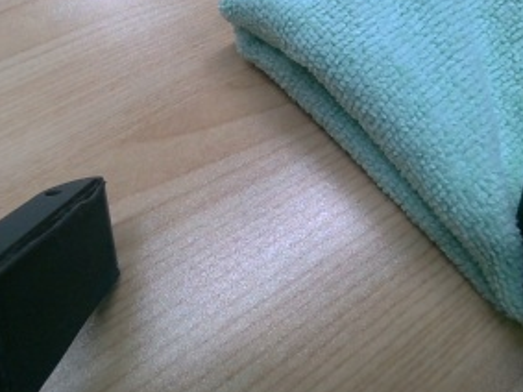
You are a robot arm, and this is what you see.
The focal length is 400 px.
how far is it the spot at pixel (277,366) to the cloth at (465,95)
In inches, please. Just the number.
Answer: 2.9
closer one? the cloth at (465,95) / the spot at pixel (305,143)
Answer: cloth at (465,95)
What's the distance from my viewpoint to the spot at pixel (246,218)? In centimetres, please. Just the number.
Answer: 10.2
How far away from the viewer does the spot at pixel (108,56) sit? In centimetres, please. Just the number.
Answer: 12.4
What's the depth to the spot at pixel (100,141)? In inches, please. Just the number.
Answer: 4.4
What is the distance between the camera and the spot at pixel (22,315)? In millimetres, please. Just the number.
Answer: 62
